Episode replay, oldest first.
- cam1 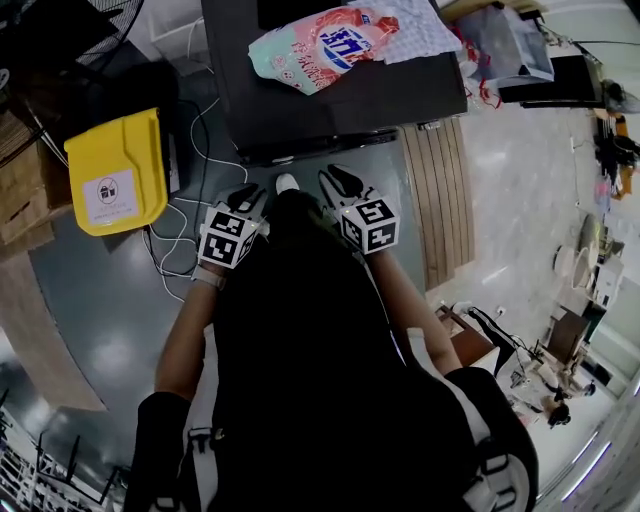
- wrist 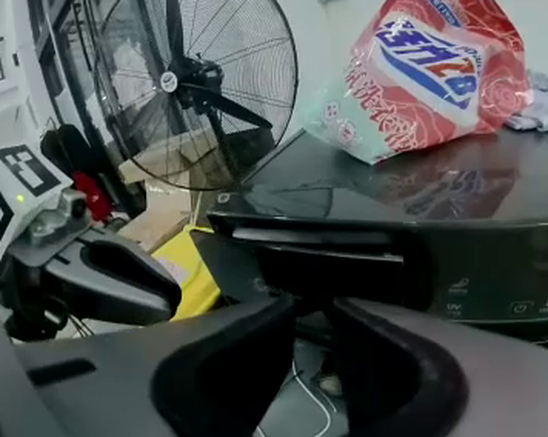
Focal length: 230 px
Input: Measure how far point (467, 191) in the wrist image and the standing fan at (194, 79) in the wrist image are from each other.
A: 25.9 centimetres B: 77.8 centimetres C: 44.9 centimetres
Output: B
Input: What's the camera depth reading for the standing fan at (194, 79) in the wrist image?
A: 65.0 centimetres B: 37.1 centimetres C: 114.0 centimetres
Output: A
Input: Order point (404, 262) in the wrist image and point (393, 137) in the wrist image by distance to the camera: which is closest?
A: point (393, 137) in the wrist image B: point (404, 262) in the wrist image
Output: B
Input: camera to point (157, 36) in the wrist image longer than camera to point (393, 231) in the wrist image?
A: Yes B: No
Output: A
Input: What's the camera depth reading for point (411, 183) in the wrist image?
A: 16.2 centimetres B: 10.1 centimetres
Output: A
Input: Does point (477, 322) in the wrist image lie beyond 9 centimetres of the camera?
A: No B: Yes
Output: B
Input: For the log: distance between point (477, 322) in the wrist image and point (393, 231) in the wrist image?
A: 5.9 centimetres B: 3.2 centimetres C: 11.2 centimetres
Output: C
